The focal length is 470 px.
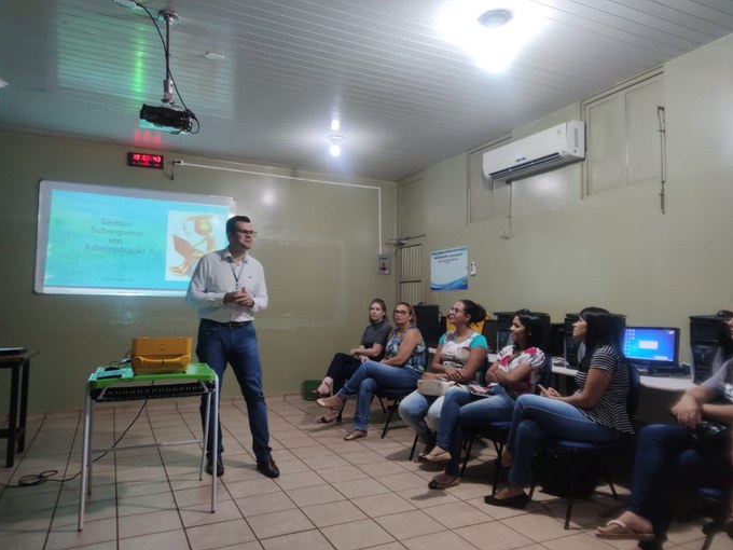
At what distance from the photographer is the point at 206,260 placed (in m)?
2.98

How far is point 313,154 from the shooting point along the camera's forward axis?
5156 mm

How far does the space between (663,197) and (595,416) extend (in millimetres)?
1619

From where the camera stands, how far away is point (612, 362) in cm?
230

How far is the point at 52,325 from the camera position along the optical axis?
4567 millimetres

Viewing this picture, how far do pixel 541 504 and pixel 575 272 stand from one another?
1.80 m

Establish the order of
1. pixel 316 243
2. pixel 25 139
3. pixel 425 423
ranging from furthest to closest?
pixel 316 243 > pixel 25 139 > pixel 425 423

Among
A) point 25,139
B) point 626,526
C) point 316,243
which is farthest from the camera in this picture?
point 316,243

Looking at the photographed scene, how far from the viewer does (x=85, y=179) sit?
4.73 metres

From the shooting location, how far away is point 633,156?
10.8 ft

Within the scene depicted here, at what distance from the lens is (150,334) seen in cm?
494

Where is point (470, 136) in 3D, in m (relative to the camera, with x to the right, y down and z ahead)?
(0.99, -1.32, 4.54)

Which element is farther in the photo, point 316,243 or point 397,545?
point 316,243

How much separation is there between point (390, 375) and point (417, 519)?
146 cm

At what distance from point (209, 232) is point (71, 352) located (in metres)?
1.78

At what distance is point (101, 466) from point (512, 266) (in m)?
3.52

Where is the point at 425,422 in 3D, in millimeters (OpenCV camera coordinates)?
(397, 995, 3211)

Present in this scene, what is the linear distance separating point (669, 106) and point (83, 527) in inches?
161

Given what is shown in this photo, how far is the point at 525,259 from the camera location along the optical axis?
4.15 metres

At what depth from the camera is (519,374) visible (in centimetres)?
274

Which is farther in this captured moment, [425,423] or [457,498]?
[425,423]

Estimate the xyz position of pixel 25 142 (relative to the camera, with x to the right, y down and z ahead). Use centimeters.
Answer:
(-326, -126, 453)

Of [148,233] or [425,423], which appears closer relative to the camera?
[425,423]
